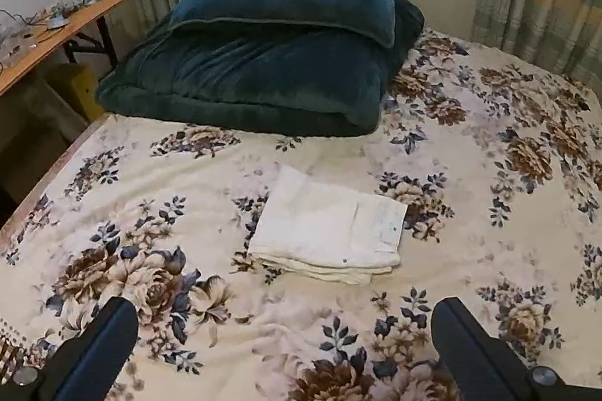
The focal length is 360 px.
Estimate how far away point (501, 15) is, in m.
1.154
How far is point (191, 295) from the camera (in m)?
0.665
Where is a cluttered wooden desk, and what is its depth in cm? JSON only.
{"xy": [5, 78], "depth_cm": 95.8}
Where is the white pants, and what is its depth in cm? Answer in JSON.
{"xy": [329, 230], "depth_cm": 71.4}
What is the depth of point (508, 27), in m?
1.181
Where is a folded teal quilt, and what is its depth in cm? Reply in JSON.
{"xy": [244, 78], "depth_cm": 90.0}
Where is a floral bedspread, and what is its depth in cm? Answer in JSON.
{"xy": [485, 173], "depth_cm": 79.9}
